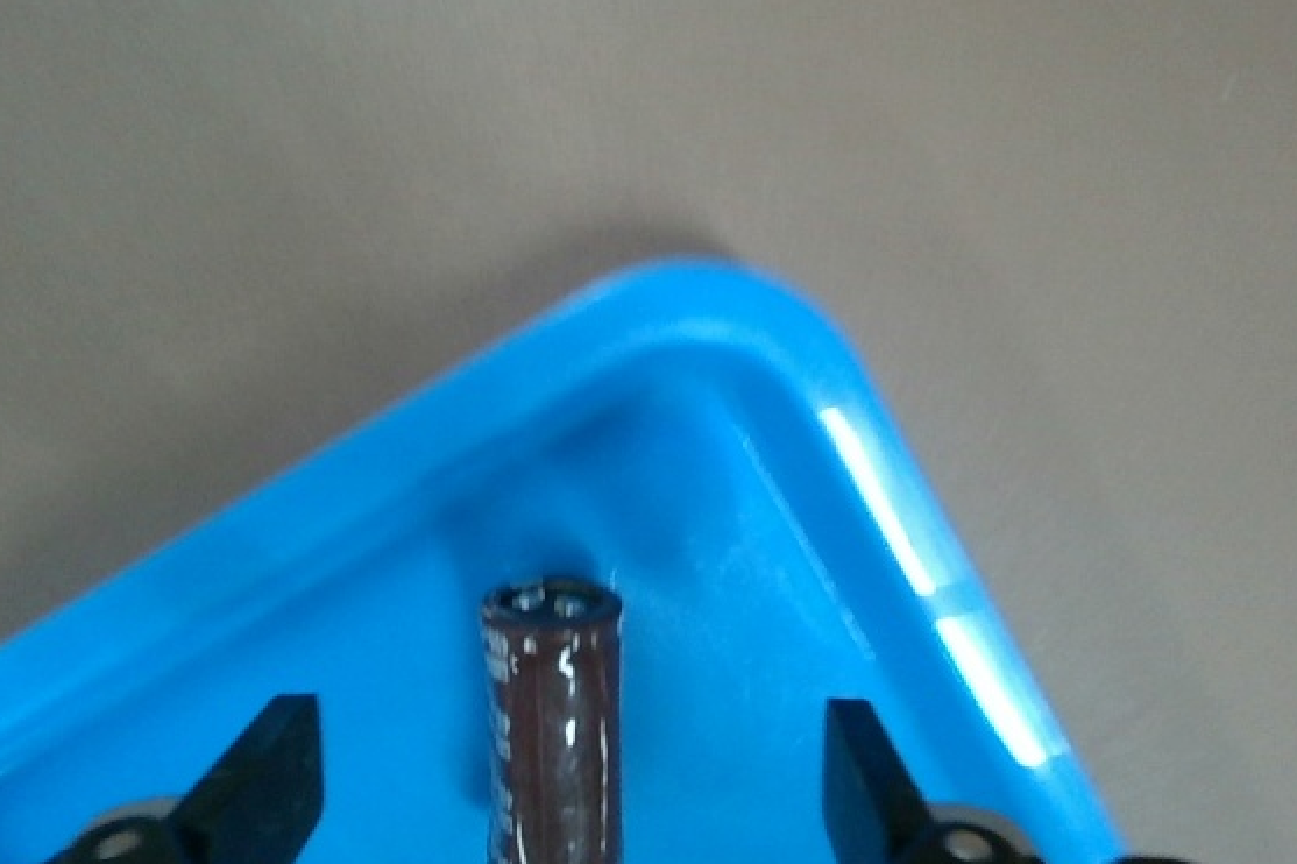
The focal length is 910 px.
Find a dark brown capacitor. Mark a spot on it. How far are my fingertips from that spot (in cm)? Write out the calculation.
Where the fingertips would meet: pixel (572, 751), depth ≈ 16.4 cm
Dark brown capacitor: pixel (553, 632), depth ≈ 17.3 cm
Forward = object depth - fingertip depth = 17.3 - 16.4 = 0.9 cm
Right of the fingertips ≈ -0.4 cm
Down from the fingertips ≈ -2.0 cm
Total distance = sqrt(forward^2 + right^2 + down^2) = sqrt(0.9^2 + (-0.4)^2 + (-2.0)^2) = 2.2 cm
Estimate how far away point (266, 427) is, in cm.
19.2
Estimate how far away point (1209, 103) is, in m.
0.194
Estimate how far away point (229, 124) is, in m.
0.183
